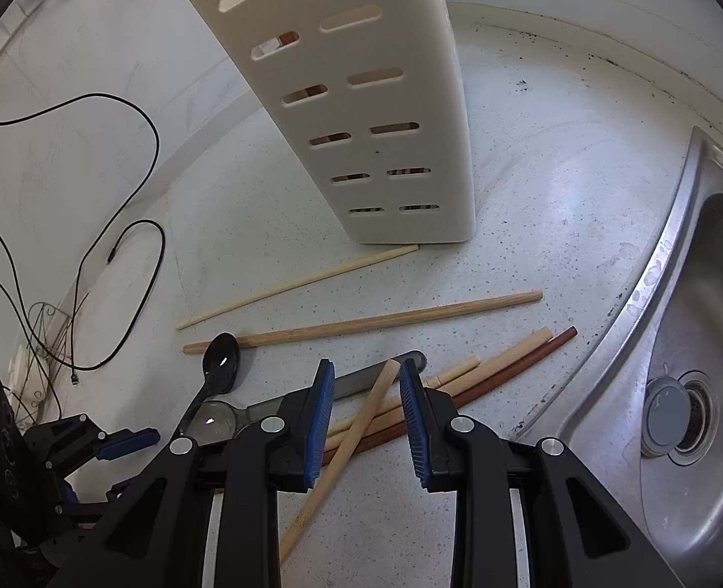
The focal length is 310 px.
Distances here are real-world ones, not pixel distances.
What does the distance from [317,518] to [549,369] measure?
5.47 inches

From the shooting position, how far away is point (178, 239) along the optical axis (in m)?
0.283

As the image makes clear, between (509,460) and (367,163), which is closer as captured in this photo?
(509,460)

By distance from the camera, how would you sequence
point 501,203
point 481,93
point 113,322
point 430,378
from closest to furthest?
point 430,378
point 501,203
point 481,93
point 113,322

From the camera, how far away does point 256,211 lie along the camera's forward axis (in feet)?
0.810

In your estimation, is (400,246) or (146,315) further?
(146,315)

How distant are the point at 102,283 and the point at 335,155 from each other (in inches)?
17.25

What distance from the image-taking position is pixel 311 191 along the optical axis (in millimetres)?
231

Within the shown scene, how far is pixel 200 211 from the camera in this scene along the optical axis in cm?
28.7

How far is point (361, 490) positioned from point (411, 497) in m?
0.025

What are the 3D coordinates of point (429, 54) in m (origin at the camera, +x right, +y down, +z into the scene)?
(0.021, -0.074, 0.071)

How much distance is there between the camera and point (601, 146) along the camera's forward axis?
0.160 metres

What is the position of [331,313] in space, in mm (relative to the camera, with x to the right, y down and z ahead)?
(-17, 11, 177)

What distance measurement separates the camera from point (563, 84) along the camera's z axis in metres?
0.202

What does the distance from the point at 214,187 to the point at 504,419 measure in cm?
34.0

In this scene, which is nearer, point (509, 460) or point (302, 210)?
point (509, 460)

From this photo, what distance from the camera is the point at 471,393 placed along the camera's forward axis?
129mm

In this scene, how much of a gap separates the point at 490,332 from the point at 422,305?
39 millimetres

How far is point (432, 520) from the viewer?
0.362 ft

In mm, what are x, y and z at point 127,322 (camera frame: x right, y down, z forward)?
(-258, 31, 261)

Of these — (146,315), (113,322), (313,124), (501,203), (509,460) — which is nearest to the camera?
(509,460)

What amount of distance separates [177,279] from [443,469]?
274 millimetres

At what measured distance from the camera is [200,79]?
29.5 centimetres
